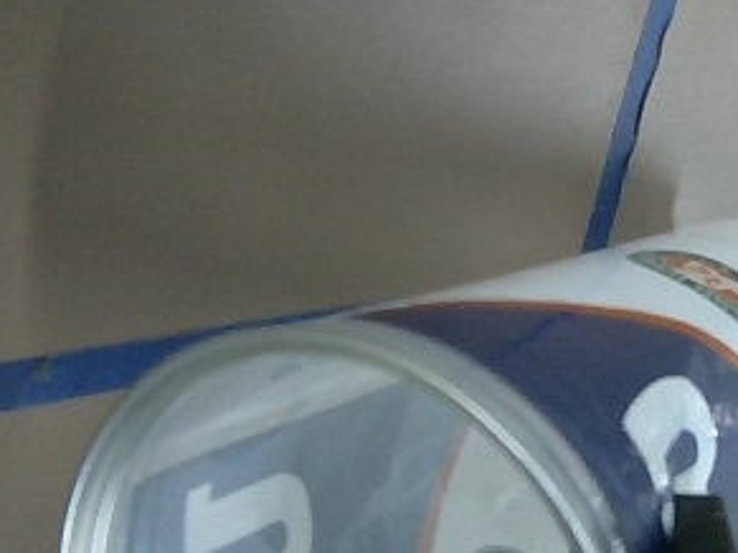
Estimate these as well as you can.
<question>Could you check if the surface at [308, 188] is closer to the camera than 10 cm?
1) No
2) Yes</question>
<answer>1</answer>
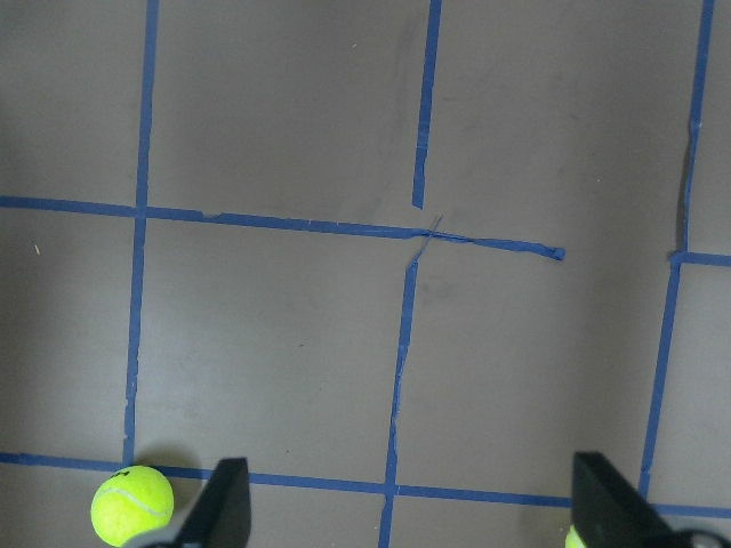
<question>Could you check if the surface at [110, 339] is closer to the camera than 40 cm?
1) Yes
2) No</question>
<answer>2</answer>
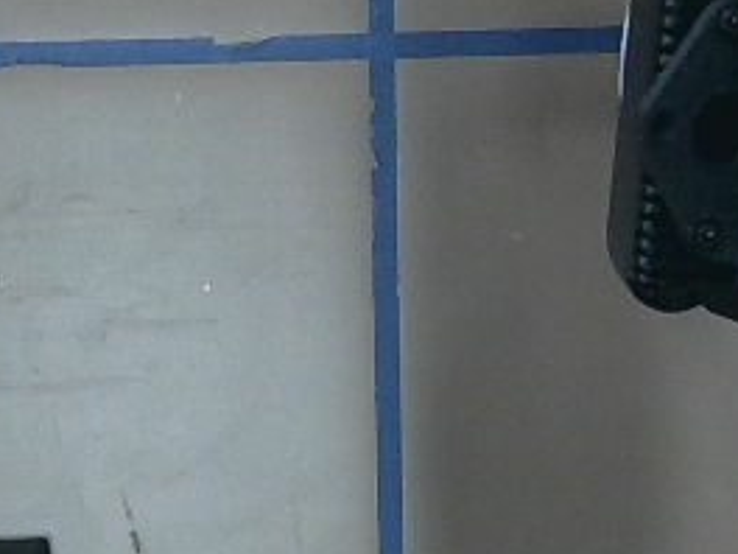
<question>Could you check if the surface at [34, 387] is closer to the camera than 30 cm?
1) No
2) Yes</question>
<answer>1</answer>
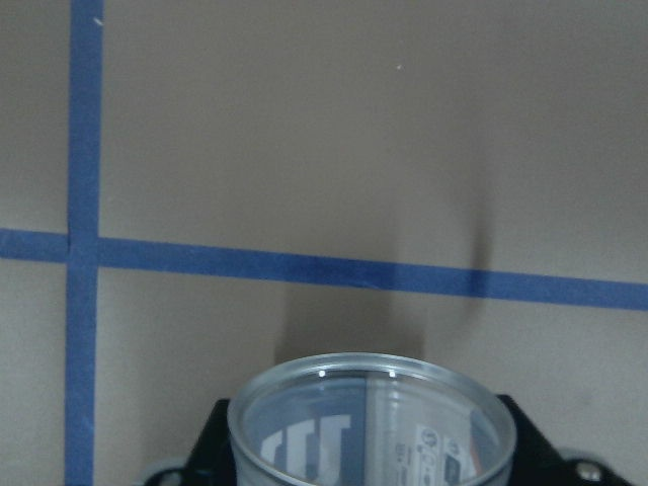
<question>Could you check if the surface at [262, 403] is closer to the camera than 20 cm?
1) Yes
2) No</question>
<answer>1</answer>
